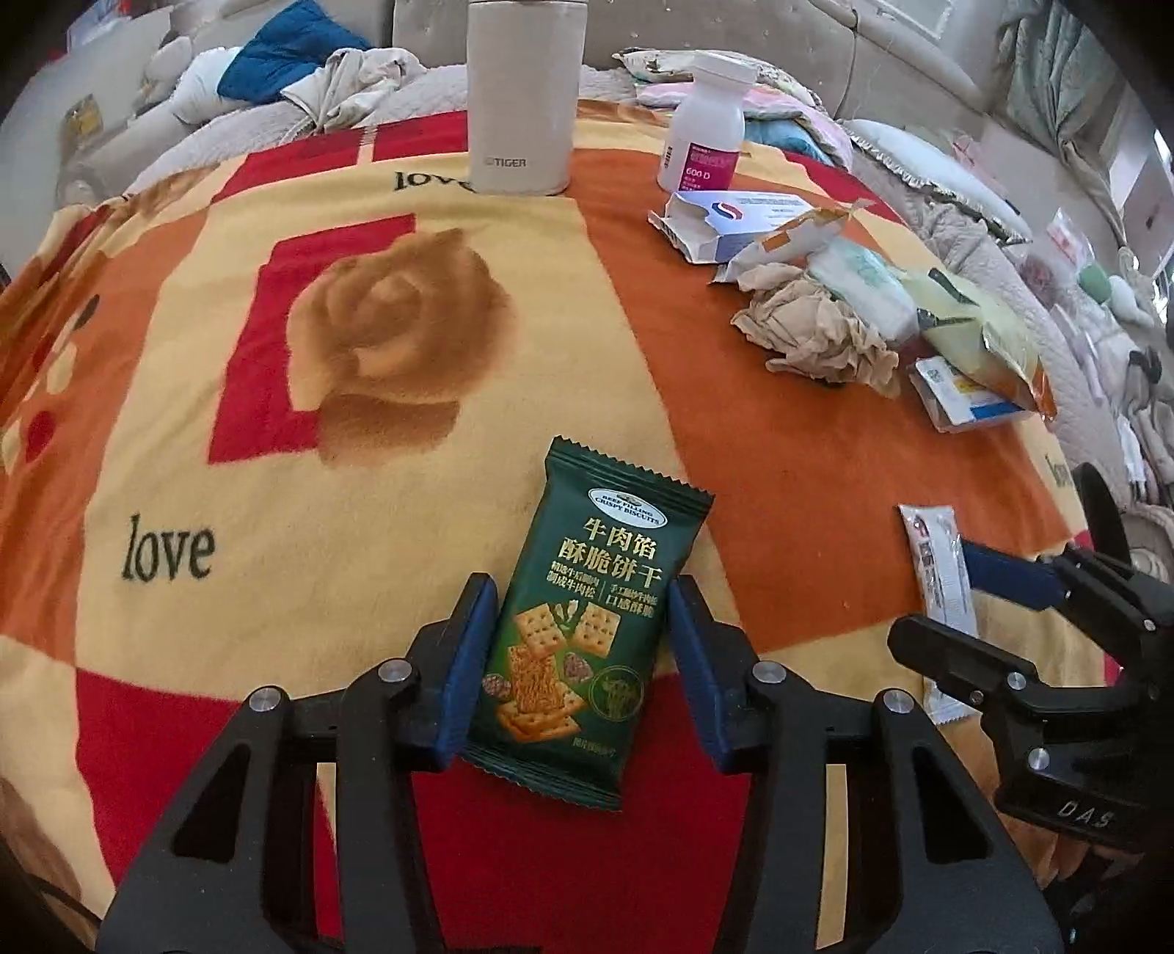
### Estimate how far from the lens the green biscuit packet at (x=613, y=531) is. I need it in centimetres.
12.2

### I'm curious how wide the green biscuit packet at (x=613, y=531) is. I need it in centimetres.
4.0

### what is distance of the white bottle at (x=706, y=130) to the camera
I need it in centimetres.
20.6

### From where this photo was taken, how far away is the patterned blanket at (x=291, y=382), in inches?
5.9

